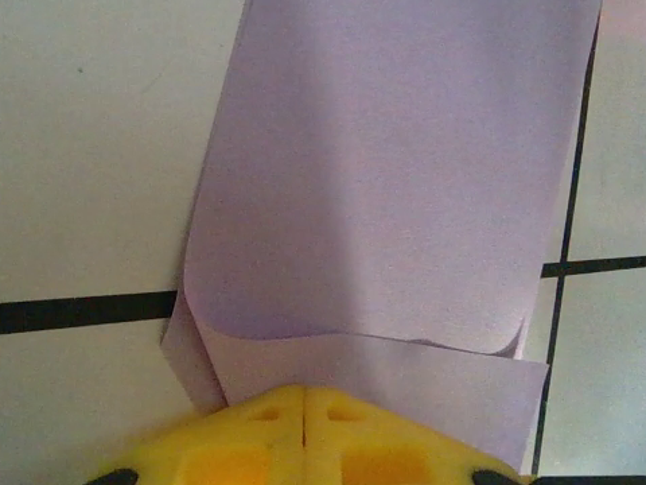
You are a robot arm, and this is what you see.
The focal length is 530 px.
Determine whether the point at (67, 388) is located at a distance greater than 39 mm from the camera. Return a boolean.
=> True
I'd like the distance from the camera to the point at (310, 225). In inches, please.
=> It's about 3.6 in away.
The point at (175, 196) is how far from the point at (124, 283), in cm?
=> About 1.4 cm.
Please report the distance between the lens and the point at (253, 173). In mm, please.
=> 83 mm from the camera.
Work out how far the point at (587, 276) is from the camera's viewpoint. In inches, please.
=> That's 6.4 in.
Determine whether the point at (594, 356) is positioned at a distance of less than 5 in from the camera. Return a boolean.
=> False
